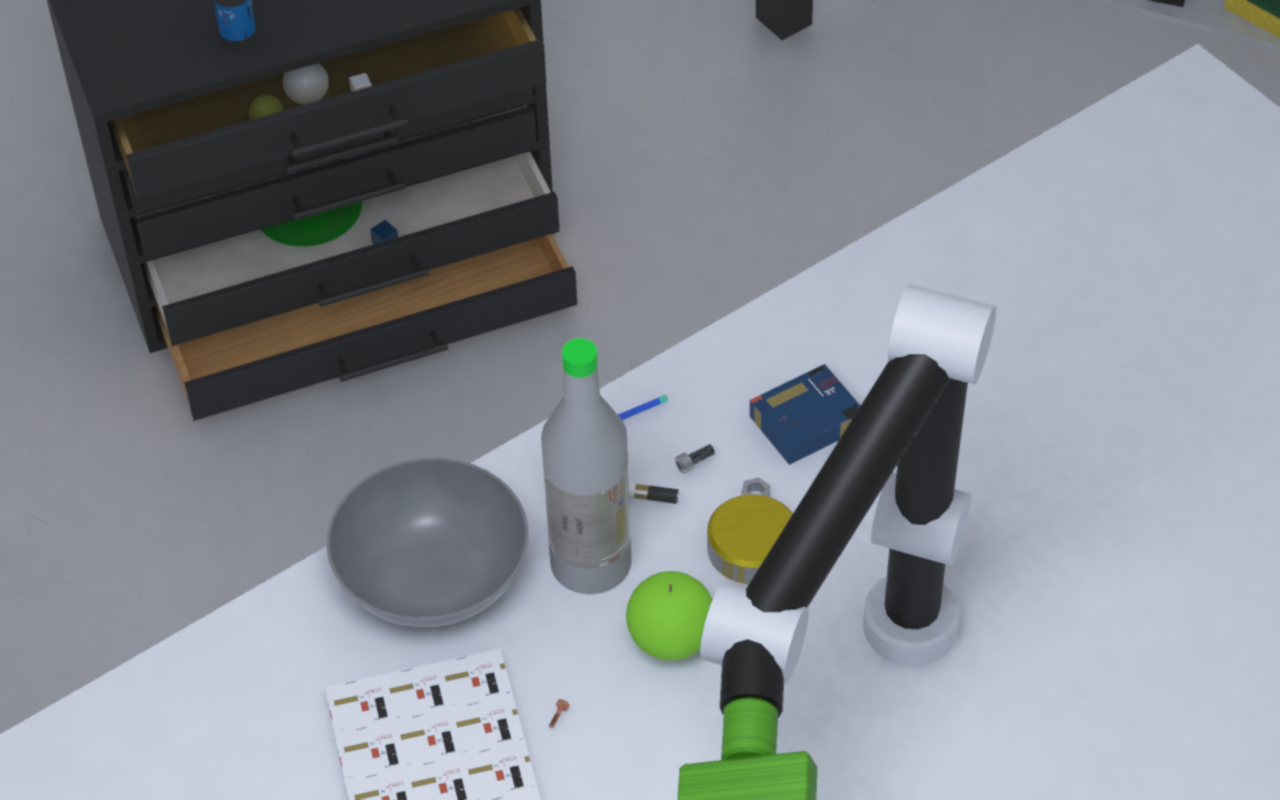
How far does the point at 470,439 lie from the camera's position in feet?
11.62

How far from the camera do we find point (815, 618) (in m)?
2.51

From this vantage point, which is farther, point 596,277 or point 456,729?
point 596,277

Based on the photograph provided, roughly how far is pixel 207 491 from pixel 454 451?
1.045 feet

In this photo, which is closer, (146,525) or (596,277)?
(146,525)

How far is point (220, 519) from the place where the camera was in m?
3.47

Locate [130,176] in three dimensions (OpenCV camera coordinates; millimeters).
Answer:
(-622, -273, 3350)

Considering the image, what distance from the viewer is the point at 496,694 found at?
244.6 cm

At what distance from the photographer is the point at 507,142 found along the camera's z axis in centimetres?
358.7

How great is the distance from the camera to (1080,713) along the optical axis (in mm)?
2443

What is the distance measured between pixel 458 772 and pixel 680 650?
0.23 meters

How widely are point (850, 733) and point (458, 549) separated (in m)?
0.41

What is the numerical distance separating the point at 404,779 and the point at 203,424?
1.26 metres

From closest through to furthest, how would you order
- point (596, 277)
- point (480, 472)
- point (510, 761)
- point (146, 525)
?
point (510, 761), point (480, 472), point (146, 525), point (596, 277)

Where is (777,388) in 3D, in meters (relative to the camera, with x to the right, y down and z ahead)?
(0.133, -0.011, 2.654)

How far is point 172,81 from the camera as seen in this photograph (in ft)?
10.96

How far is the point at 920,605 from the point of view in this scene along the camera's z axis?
2433mm
